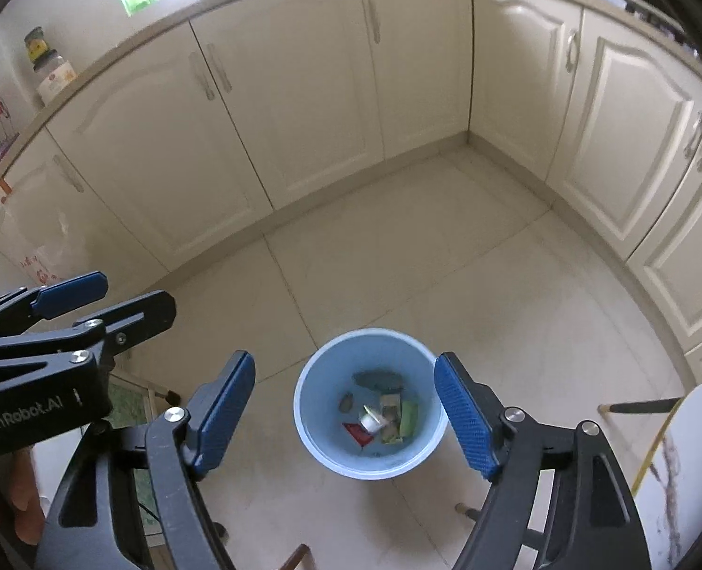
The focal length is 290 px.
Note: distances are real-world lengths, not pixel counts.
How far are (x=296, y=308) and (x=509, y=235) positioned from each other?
72.3 centimetres

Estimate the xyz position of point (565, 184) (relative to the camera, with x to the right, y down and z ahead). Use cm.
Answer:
(76.1, -34.7, 77.2)

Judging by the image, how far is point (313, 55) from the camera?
61.1 centimetres

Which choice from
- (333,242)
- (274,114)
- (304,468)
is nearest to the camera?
(304,468)

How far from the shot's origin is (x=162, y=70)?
1.435ft

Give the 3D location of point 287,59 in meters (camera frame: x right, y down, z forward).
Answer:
(-0.167, -0.601, 0.588)

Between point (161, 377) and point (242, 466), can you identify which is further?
point (161, 377)

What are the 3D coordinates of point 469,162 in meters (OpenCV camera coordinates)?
(0.500, -0.512, 1.072)

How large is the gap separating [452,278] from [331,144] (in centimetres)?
57.3

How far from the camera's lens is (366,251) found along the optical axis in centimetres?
90.1

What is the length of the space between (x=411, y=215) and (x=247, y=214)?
0.56 metres

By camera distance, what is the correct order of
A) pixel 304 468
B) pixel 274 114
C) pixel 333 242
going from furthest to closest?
pixel 333 242 → pixel 274 114 → pixel 304 468

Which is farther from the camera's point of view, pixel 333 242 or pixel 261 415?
pixel 333 242

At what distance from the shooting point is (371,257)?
886 millimetres

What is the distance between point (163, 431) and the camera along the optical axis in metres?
0.07

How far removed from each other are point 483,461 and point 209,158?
0.87m

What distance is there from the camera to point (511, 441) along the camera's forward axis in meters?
0.06

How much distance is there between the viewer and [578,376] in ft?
1.92

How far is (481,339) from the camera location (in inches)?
27.66

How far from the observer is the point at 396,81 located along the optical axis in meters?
0.78

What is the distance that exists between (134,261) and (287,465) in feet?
2.61

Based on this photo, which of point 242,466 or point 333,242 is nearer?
point 242,466

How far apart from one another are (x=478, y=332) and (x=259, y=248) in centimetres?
74.4
